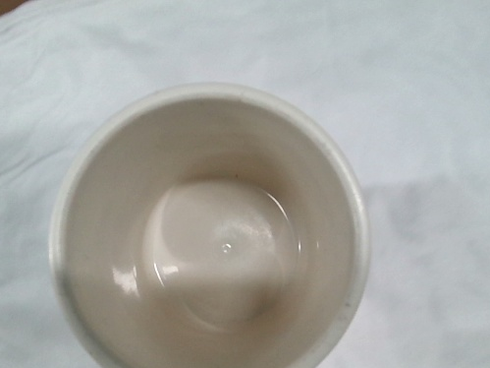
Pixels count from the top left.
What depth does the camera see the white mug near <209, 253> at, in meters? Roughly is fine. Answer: The white mug near <209, 253> sits about 0.18 meters away.
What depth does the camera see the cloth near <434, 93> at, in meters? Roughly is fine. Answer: The cloth near <434, 93> sits about 0.26 meters away.
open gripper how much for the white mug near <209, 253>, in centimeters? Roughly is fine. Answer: About 10 centimeters.
